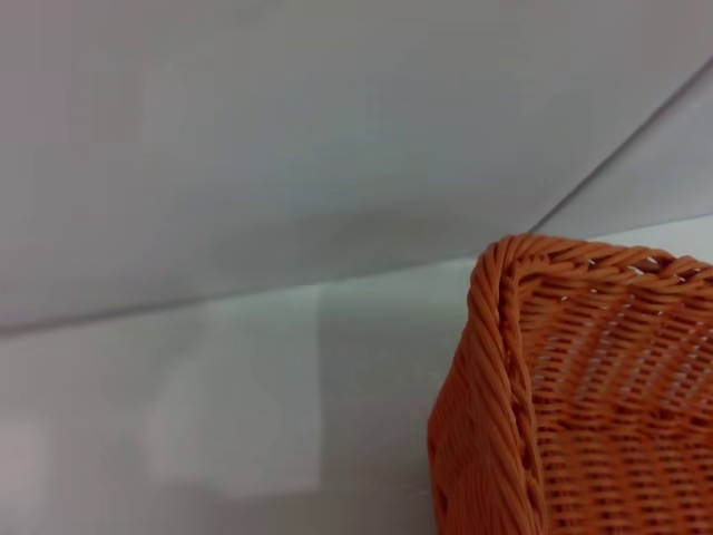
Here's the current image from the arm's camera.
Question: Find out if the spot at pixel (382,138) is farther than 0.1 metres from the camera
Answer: yep

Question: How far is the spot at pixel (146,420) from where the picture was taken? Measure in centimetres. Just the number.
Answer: 25.8

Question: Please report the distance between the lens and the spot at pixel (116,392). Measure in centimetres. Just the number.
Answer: 25.9

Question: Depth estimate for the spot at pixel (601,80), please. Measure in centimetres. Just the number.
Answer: 24.3

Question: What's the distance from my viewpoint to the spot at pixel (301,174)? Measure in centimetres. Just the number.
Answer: 22.5

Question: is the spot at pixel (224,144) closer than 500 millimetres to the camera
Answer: yep

